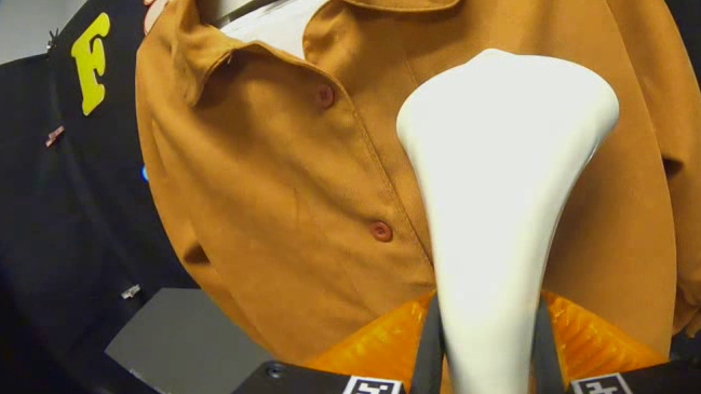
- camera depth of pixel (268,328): 31.2 cm
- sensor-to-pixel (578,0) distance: 13.2 cm
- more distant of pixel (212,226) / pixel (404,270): pixel (212,226)
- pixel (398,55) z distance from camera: 17.9 cm
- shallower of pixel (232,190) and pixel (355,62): pixel (355,62)
